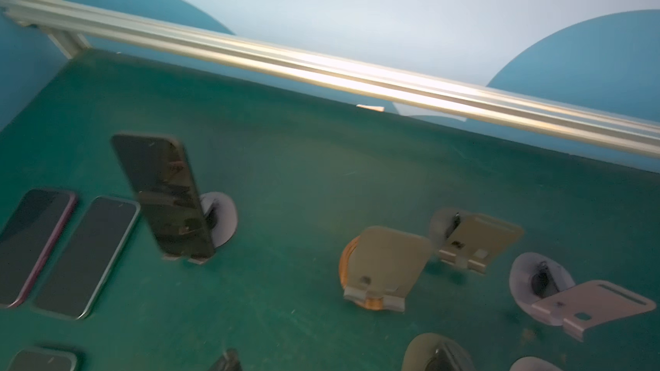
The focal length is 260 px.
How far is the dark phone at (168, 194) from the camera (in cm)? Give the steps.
True size ≈ 14.3 cm
Opposite edges: (142, 135), (197, 258)
Size in the image = √((197 - 142)² + (258 - 135)²) = 135 px
Depth = focal length · true size / size in the image = 260 · 14.3 / 135 = 27.5 cm
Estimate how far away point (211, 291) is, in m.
0.33
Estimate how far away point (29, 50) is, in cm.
45.1
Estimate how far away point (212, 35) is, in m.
0.40
